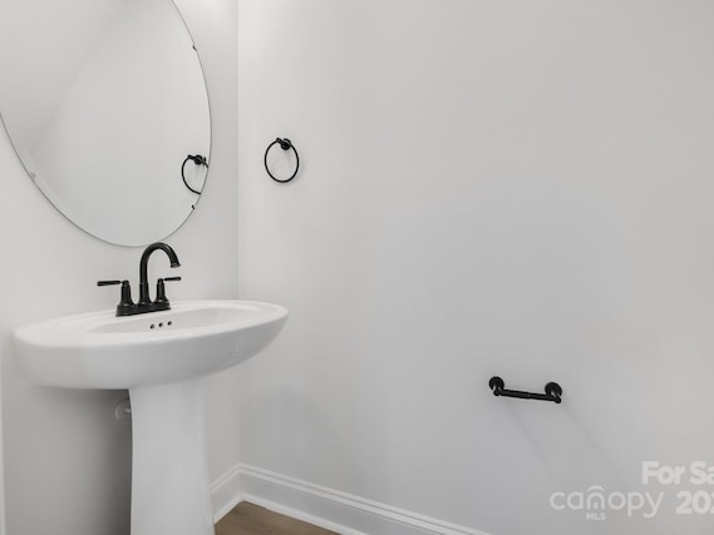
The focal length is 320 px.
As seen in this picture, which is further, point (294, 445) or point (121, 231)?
point (294, 445)

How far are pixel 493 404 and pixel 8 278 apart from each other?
53.9 inches

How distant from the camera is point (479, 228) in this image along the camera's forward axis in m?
1.06

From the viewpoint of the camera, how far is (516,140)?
1.01 m

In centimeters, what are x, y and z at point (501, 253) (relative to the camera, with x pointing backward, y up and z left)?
(-103, 5, -47)

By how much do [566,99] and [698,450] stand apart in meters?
1.06

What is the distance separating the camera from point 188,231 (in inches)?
49.9

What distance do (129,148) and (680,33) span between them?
166 centimetres

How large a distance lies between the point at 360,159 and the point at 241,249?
68 cm

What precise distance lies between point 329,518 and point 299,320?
784 mm

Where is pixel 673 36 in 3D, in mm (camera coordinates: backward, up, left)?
(-849, 635, -872)

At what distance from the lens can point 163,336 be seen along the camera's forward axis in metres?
0.66

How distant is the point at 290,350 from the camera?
4.50 ft

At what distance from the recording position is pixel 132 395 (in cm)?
90

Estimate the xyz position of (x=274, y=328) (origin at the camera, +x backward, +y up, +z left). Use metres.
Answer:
(-0.88, -0.17, 0.22)

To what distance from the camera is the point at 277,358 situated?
139cm

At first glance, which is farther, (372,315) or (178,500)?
(372,315)

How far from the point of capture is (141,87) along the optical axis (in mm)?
1107

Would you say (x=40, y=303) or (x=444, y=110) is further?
(x=444, y=110)

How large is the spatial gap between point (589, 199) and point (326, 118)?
3.19ft

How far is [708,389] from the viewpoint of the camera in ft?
2.74
